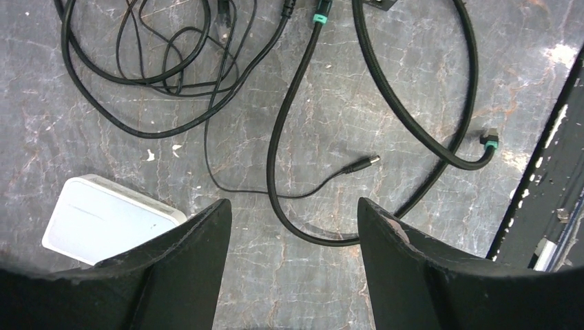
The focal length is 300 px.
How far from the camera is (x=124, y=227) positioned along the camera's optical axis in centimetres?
25.9

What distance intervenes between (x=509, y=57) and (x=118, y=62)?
36.4cm

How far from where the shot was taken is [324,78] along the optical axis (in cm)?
27.6

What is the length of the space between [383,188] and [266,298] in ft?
0.53

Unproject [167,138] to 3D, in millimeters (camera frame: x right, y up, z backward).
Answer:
(-120, 25, -273)

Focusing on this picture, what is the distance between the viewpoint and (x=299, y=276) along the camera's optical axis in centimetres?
29.9

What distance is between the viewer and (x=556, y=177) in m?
0.30

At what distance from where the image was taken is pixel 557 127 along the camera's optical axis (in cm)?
29.6

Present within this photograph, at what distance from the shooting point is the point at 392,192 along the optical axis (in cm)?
29.4

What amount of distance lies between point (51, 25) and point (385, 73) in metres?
0.30

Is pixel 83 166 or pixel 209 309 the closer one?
pixel 209 309

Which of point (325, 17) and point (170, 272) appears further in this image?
point (325, 17)

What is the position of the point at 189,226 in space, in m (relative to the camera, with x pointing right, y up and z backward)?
(-0.037, -0.021, -0.104)

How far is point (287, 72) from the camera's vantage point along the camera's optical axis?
0.27 m

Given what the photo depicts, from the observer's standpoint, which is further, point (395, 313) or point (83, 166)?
point (83, 166)

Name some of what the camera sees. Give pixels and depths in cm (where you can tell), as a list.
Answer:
- white box (103,216): 25.7 cm
- teal-collared plug (319,17): 25.1 cm
- black cables (398,103)

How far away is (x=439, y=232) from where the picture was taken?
303mm

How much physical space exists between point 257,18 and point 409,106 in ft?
0.53
